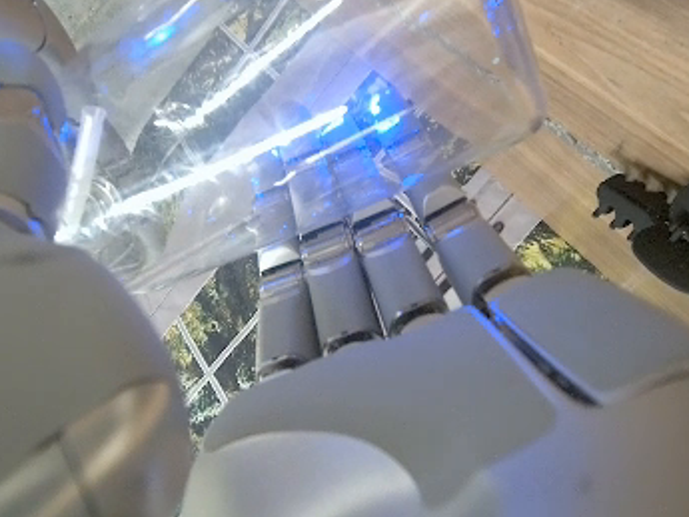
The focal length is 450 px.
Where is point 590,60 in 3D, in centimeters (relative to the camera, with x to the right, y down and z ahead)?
(12.3, -9.1, 22.0)

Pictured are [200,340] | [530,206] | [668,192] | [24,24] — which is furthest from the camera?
[200,340]

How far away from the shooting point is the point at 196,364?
2.396 feet

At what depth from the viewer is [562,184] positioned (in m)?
0.396

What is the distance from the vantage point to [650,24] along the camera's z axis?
172mm

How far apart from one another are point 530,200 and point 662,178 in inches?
11.13

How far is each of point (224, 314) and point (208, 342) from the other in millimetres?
49

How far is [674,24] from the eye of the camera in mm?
163

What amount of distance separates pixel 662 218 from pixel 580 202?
171 millimetres

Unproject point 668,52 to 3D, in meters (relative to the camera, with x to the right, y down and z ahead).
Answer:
(0.128, -0.076, 0.176)

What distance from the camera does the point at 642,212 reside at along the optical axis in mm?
241

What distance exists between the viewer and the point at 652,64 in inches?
7.43

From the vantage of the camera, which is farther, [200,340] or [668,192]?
[200,340]

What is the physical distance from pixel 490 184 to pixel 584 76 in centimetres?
35.7

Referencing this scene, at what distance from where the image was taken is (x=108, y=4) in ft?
2.386

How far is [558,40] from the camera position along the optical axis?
22.8 cm
